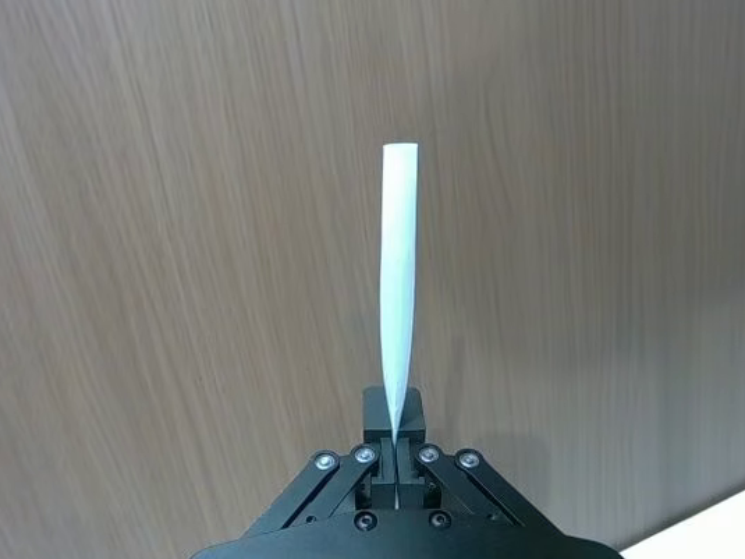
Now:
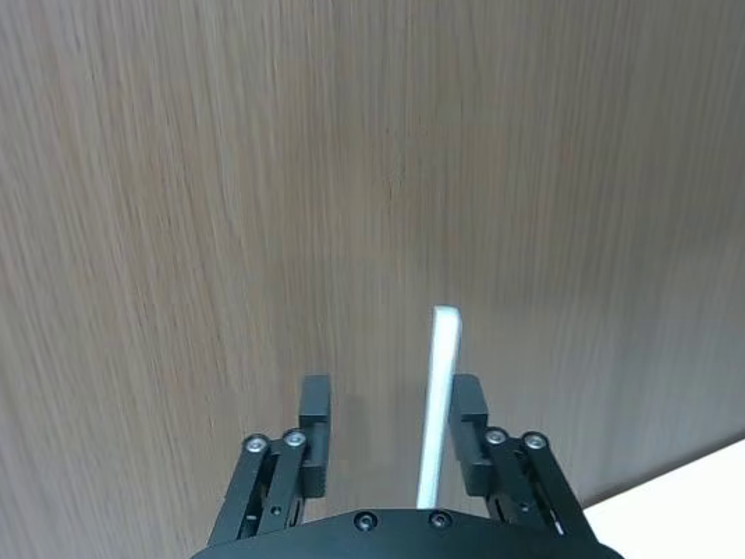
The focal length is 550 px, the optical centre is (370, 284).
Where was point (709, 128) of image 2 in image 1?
[709, 204]
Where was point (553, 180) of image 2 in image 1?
[581, 267]
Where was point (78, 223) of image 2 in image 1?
[246, 348]
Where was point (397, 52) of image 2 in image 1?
[450, 198]
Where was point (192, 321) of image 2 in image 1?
[322, 407]
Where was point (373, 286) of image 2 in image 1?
[449, 366]
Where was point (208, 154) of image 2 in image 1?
[326, 290]
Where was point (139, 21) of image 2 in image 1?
[279, 213]
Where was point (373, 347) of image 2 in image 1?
[454, 412]
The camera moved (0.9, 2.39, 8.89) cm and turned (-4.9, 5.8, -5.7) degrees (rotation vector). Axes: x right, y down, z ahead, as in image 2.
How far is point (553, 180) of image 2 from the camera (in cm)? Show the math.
Same point in image 1: (581, 267)
Lens distortion: small
Without the rotation = (581, 267) rotated by (4.9, -5.8, 5.7) degrees = (523, 239)
Shift in y = 239 - 180 = 59 px
Pixels from centre = 239 - 284 = -45 px
Depth = (focal length * move down - pixels from centre * move ahead) / shift = (550 * 2.39 - (-45) * 8.89) / 59 = (1314.5 - (-400.05)) / 59 = 1714.55 / 59 = 29.1 cm
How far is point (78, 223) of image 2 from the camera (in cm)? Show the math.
Same point in image 1: (246, 348)
Lens distortion: small
Without the rotation = (246, 348) rotated by (4.9, -5.8, 5.7) degrees = (183, 286)
Shift in x = 183 - 78 = 105 px
Pixels from centre = 183 - 370 = -187 px
Depth = (focal length * move right - pixels from centre * move ahead) / shift = (550 * 0.9 - (-187) * 8.89) / 105 = (495 - (-1662.43)) / 105 = 2157.43 / 105 = 20.5 cm
